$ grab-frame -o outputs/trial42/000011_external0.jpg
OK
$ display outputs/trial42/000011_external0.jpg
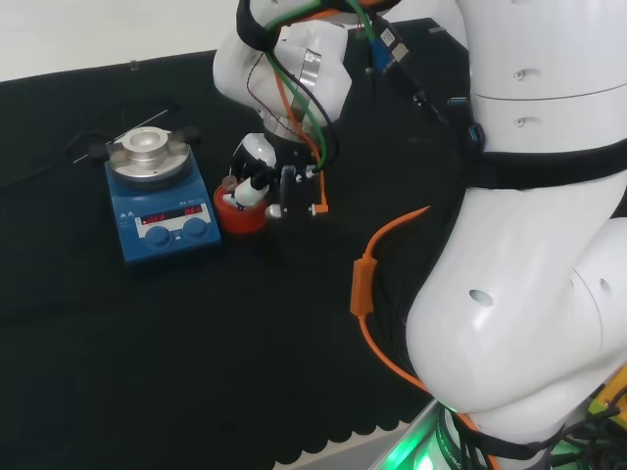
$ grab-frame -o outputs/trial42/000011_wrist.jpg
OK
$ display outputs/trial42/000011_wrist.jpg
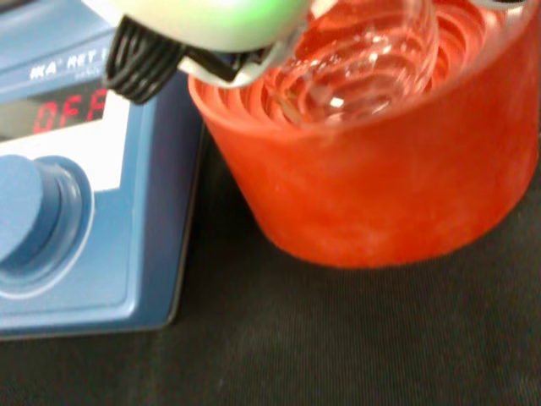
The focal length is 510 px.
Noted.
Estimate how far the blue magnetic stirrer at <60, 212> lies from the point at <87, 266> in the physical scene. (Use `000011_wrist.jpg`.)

1.6 centimeters

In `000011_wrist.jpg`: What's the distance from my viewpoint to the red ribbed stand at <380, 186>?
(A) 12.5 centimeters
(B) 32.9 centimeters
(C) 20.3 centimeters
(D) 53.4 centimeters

A

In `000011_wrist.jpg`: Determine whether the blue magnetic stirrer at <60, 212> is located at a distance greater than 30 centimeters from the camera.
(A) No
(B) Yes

A

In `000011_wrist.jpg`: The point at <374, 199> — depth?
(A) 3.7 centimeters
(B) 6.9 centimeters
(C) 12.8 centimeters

C

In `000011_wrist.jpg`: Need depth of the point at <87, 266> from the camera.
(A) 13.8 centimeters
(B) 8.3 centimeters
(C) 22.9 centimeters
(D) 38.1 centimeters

A

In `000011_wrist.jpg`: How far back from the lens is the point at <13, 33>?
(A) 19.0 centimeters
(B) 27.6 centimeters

A

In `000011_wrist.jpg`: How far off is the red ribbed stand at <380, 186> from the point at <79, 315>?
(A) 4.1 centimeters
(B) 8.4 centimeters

B

